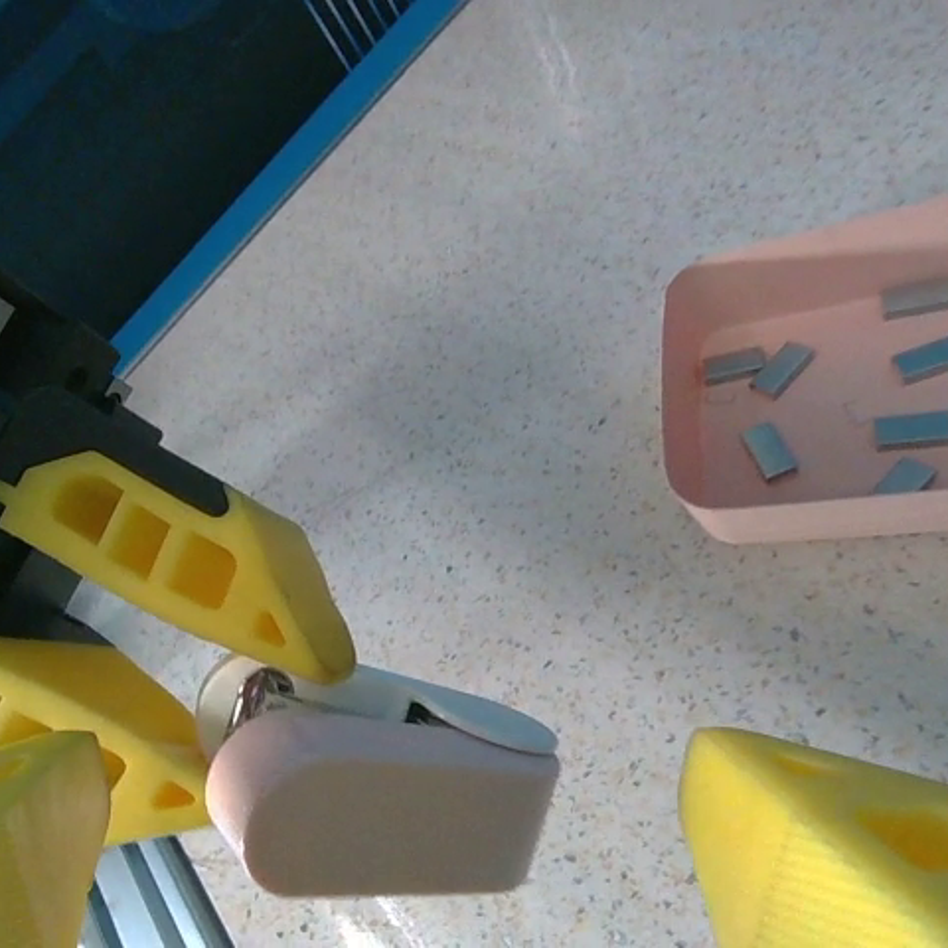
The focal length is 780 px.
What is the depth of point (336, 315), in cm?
54.1
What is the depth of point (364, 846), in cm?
11.3
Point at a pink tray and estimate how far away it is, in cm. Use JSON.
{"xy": [808, 287], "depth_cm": 34.3}
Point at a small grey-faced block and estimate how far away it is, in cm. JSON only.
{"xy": [775, 459], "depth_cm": 32.0}
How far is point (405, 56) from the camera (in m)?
0.702
